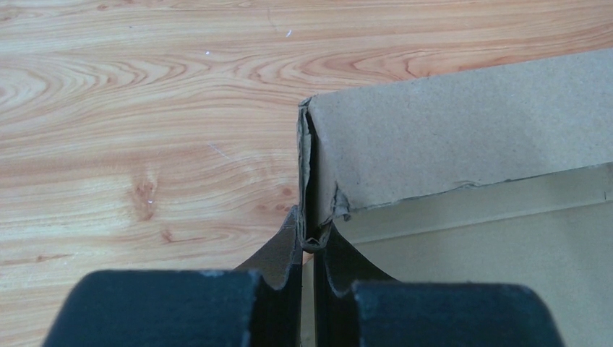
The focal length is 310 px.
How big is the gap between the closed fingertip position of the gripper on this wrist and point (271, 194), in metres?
0.056

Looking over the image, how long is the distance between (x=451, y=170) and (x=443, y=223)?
126 millimetres

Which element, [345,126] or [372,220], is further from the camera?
[372,220]

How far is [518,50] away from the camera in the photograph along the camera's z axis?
238mm

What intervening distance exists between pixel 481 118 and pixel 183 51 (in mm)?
227

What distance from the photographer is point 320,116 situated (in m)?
0.076

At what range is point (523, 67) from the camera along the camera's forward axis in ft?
0.271

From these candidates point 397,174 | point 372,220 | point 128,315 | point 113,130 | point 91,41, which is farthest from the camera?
point 91,41

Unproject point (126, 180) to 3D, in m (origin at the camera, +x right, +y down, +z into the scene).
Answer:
(-0.121, 0.003, 0.202)

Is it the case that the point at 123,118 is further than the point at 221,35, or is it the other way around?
the point at 221,35

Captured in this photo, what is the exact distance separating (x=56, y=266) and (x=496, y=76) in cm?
24.0

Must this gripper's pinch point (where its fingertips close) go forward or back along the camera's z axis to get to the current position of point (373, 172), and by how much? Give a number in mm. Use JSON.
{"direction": "back", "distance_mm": 76}

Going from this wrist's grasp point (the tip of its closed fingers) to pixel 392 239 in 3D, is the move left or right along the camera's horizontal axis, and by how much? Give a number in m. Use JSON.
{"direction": "right", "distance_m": 0.049}

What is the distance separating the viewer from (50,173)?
20.4cm

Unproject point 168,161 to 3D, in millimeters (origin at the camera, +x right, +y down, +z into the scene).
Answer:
(-95, -10, 207)

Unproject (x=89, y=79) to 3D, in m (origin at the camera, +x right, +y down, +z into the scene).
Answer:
(-0.165, -0.072, 0.229)

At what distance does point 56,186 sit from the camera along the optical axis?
20.1 centimetres

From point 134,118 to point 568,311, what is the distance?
0.972ft

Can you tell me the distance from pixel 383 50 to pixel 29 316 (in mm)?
284

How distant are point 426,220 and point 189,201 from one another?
14.7 cm

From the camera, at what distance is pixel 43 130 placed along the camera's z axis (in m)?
0.215

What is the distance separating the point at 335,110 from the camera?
7.7 cm

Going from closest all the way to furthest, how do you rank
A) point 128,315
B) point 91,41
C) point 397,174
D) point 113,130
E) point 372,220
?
point 128,315, point 397,174, point 372,220, point 113,130, point 91,41

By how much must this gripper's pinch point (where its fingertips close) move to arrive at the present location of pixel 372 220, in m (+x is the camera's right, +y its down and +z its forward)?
(0.037, 0.009, 0.037)

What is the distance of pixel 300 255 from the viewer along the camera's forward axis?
0.293ft

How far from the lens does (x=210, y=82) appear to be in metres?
0.228

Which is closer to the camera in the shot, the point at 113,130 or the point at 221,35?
the point at 113,130
